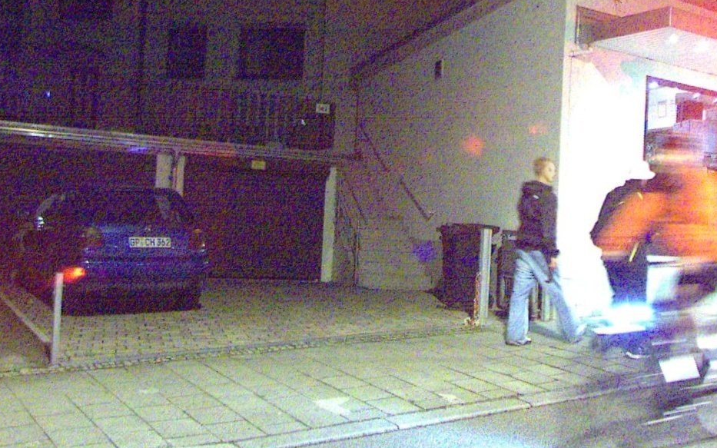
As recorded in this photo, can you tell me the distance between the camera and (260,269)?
1336 centimetres

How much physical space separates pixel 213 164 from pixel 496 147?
505cm

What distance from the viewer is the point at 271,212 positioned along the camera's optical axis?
13417mm

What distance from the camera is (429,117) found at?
12699mm

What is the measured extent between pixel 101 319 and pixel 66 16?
13554 millimetres

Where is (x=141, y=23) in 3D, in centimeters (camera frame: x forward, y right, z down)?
(1878, -554, -492)

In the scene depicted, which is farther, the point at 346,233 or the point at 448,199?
the point at 346,233

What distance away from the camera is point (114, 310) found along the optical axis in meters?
8.11

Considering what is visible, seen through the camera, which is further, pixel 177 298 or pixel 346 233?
pixel 346 233

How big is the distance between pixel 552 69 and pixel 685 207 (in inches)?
164

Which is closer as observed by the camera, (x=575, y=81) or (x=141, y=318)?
(x=141, y=318)

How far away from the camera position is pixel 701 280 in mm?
5241

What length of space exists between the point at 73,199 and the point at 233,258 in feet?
18.3

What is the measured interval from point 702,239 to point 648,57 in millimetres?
5413

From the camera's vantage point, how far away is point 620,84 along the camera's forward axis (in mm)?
9744

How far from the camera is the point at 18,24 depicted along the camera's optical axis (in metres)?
18.8

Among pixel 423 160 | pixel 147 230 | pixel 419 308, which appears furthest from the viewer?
pixel 423 160

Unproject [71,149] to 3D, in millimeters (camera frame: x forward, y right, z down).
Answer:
(11981, -4685, -1157)

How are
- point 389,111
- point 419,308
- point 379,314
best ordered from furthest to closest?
1. point 389,111
2. point 419,308
3. point 379,314

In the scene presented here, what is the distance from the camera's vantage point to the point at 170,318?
7.86 m

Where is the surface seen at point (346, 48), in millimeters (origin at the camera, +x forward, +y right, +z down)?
(17410, -299, -3914)

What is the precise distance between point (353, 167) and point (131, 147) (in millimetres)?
5110

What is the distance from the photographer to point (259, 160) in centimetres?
1308
